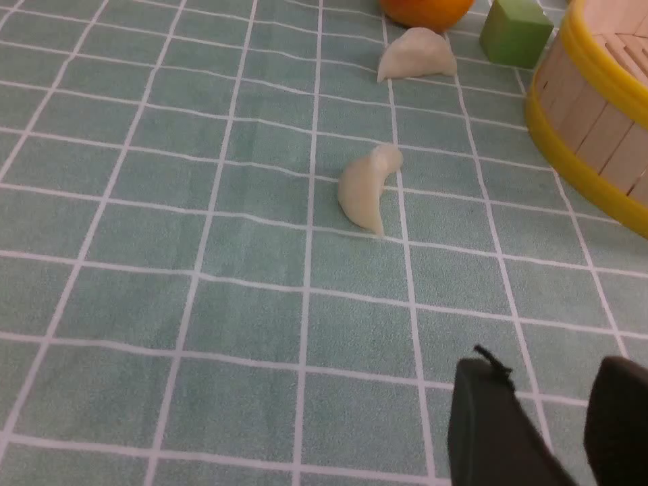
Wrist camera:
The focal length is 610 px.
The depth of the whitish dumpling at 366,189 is 303 mm.
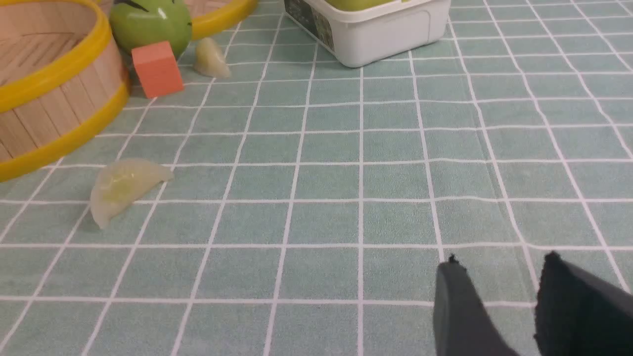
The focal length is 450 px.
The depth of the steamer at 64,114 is 355 mm.
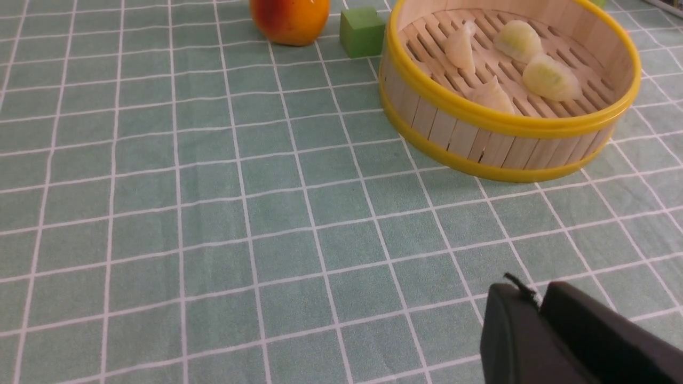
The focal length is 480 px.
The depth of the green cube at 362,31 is 475 mm.
